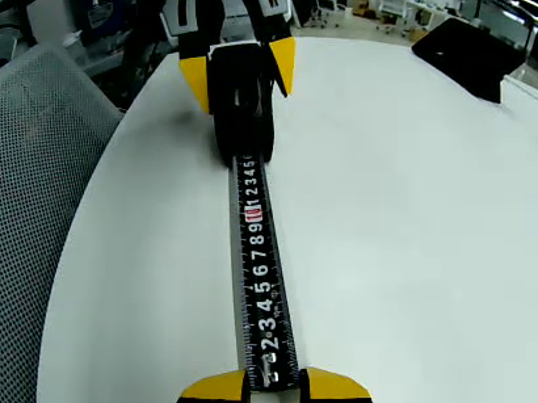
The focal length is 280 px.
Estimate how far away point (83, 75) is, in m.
0.25
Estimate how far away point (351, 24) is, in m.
3.22
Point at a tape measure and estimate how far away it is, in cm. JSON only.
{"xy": [270, 362], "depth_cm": 11.6}
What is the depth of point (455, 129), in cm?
25.6
